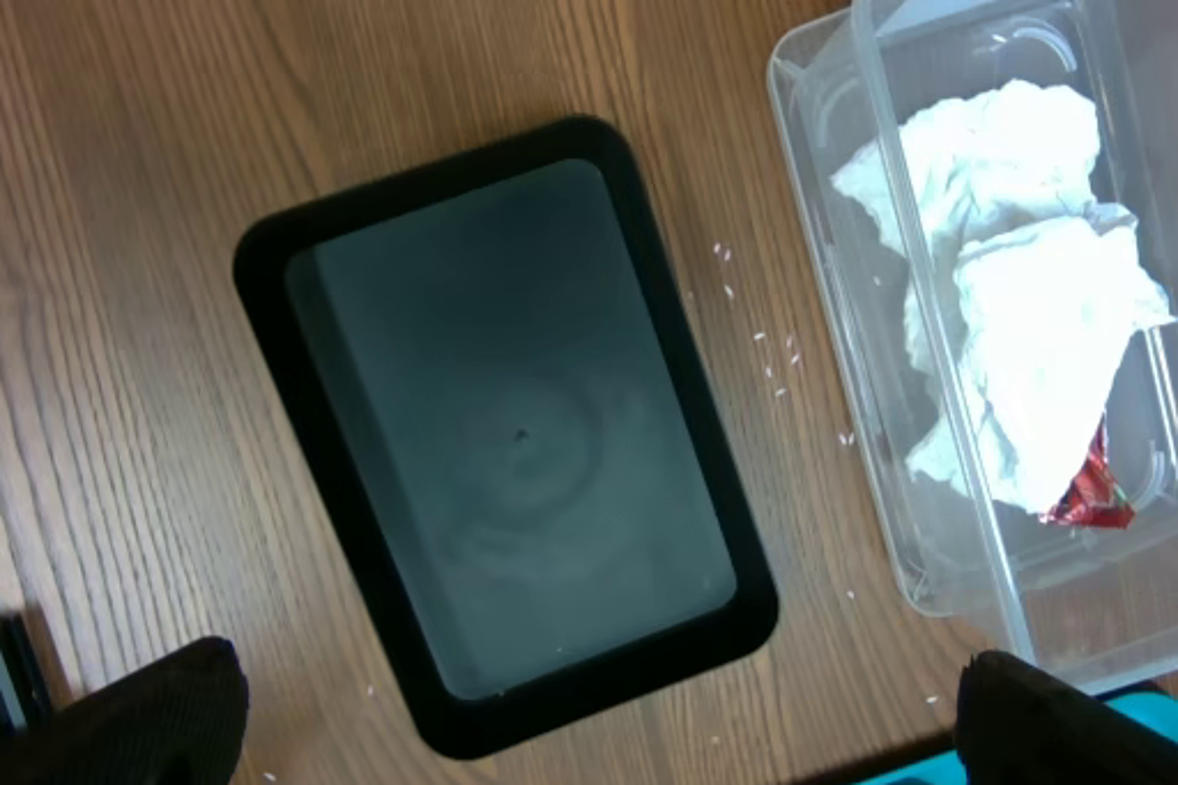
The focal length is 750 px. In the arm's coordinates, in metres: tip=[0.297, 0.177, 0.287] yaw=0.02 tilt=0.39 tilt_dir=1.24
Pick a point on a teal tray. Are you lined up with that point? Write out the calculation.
Teal tray: pixel (928, 781)
Going straight down, the gripper lands at: (521, 429)
Error right in the picture: about 0.233 m
Error up in the picture: about -0.204 m
Picture right, in the arm's axes = (cos(yaw), sin(yaw)) = (cos(0.02), sin(0.02)) = (1.000, 0.020)
Picture up, in the arm's axes = (-sin(yaw), cos(yaw)) = (-0.020, 1.000)
Move = error right * picture right + error up * picture up = 0.233 * (1.000, 0.020) + (-0.204) * (-0.020, 1.000) = (0.237, -0.199) m
Goal = tip + move = (0.297, 0.177) + (0.237, -0.199) = (0.534, -0.022) m
Length of the move = sqrt(0.237^2 + (-0.199)^2) = 0.309 m
Lined up (within 0.02 m)? 0.309 >= 0.02, so no
